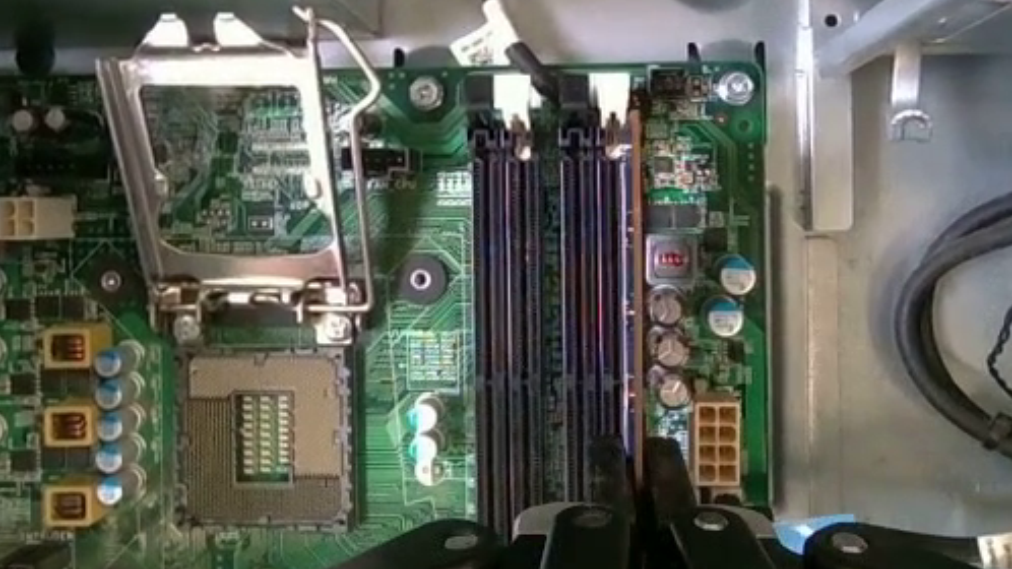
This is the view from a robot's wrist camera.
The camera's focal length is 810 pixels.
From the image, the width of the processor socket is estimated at 0.04 meters.
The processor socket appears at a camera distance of 0.19 meters.
